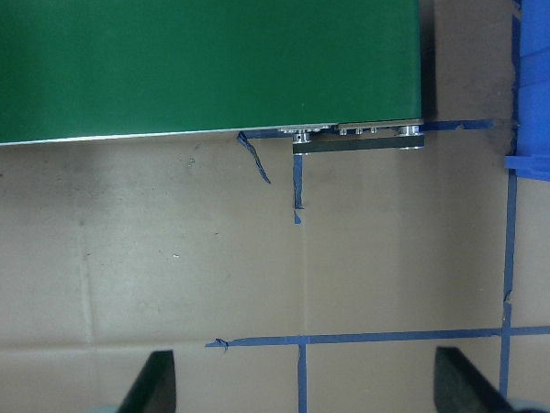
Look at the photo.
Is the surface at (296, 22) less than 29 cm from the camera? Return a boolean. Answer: false
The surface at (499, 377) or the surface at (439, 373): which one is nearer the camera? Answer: the surface at (439, 373)
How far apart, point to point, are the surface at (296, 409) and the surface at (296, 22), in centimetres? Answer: about 42.9 cm
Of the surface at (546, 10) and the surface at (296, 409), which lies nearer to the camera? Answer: the surface at (546, 10)
